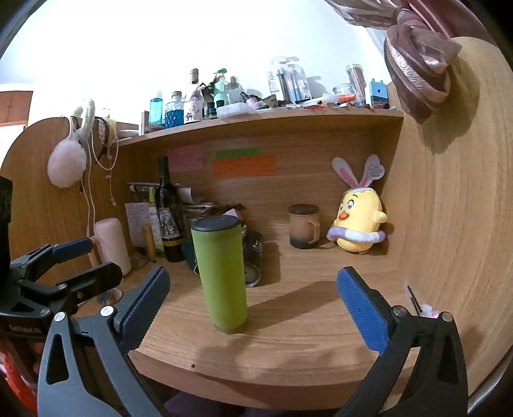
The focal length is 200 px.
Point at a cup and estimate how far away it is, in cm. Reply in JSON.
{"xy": [222, 275], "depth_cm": 24.3}
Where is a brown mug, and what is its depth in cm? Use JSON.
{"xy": [303, 226], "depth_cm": 54.1}
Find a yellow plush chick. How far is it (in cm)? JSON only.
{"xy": [357, 224], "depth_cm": 44.9}
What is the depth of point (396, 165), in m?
0.382
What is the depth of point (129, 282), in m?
0.417
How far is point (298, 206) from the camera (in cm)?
59.8
